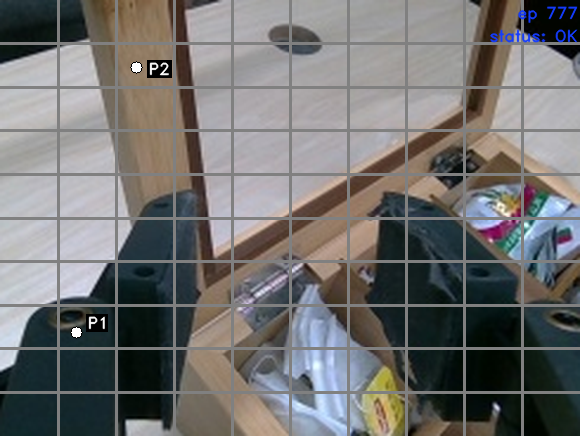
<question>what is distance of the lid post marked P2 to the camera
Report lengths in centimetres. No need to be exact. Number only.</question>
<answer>12</answer>
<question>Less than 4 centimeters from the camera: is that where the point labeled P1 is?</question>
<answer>No.</answer>
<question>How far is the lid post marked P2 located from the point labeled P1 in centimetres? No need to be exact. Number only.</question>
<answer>8</answer>
